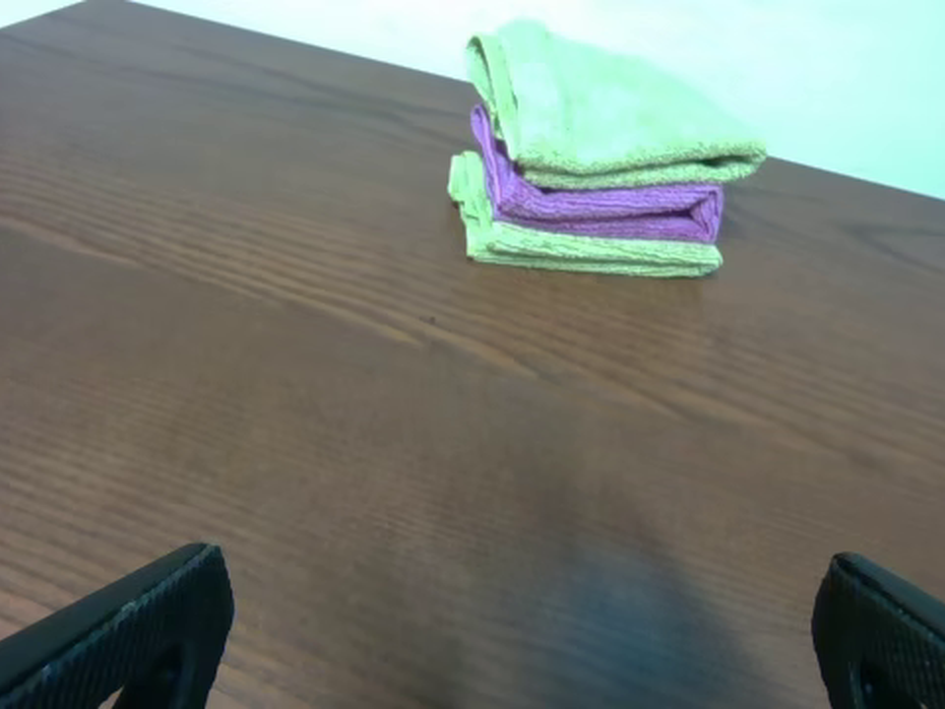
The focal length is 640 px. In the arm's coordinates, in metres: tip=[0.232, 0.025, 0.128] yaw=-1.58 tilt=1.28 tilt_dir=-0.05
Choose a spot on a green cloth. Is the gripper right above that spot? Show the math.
Green cloth: pixel (603, 125)
Where the gripper would land: below the picture
Offset right in the picture ≈ 0.054 m
Offset up in the picture ≈ 0.297 m
Picture right, in the arm's axes = (cos(yaw), sin(yaw)) = (cos(-1.58), sin(-1.58)) = (-0.009, -1.000)
Picture up, in the arm's axes = (-sin(yaw), cos(yaw)) = (1.000, -0.009)
Move = offset right · picture right + offset up · picture up = 0.054 · (-0.009, -1.000) + 0.297 · (1.000, -0.009) = (0.297, -0.057) m
New position = tip + move = (0.232, 0.025) + (0.297, -0.057) = (0.529, -0.032) m
Distance to move = √(0.297² + (-0.057)²) = 0.302 m
Lined up (within 0.02 m)? 0.302 ≥ 0.02, so no
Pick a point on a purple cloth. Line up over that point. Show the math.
Purple cloth: pixel (668, 213)
Where the gripper would land: below the picture
Offset right in the picture ≈ 0.103 m
Offset up in the picture ≈ 0.288 m
Picture right, in the arm's axes = (cos(yaw), sin(yaw)) = (cos(-1.58), sin(-1.58)) = (-0.009, -1.000)
Picture up, in the arm's axes = (-sin(yaw), cos(yaw)) = (1.000, -0.009)
Move = offset right · picture right + offset up · picture up = 0.103 · (-0.009, -1.000) + 0.288 · (1.000, -0.009) = (0.287, -0.106) m
New position = tip + move = (0.232, 0.025) + (0.287, -0.106) = (0.519, -0.081) m
Distance to move = √(0.287² + (-0.106)²) = 0.306 m
Lined up already (within 0.02 m)? 0.306 ≥ 0.02, so no
